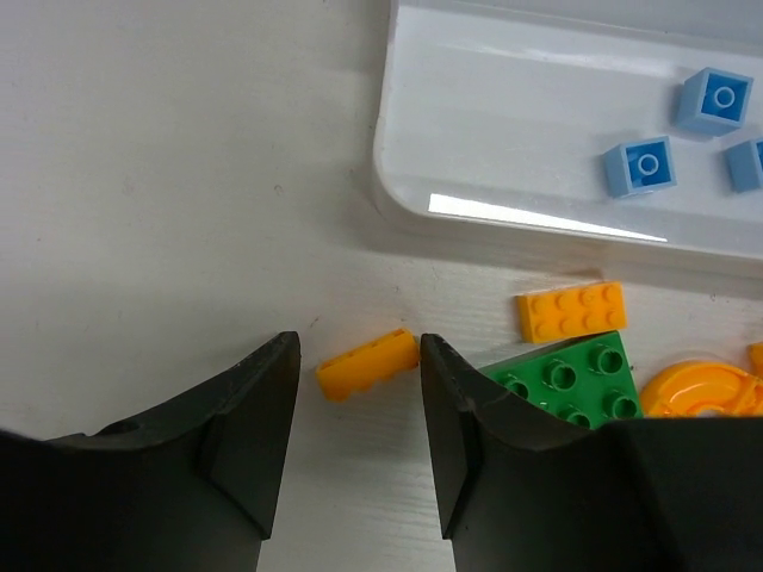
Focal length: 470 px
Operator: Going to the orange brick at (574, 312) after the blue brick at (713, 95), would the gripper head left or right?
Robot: left
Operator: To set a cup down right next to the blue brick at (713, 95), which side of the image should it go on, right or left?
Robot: right
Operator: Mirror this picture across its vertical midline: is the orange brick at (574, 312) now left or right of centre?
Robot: left
